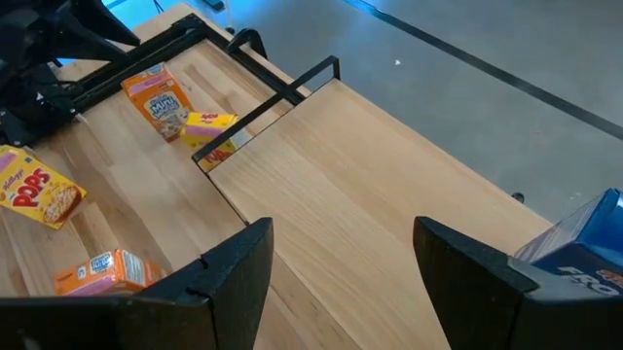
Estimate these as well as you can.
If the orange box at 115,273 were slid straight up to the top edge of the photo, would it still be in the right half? no
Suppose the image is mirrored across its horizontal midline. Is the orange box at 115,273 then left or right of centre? left
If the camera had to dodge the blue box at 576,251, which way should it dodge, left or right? left
